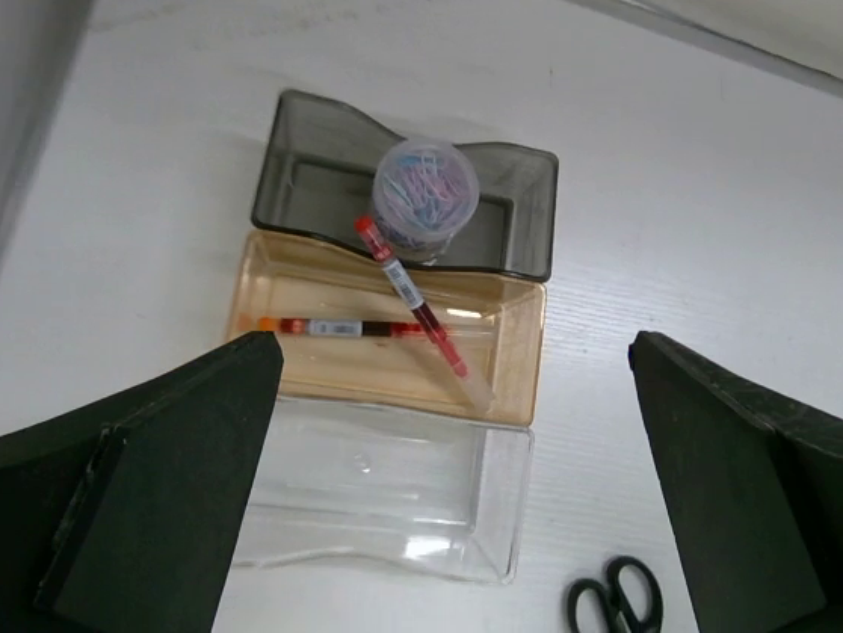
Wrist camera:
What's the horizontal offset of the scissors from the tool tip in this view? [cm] Right 9 cm
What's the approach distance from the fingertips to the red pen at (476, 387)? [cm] 9 cm
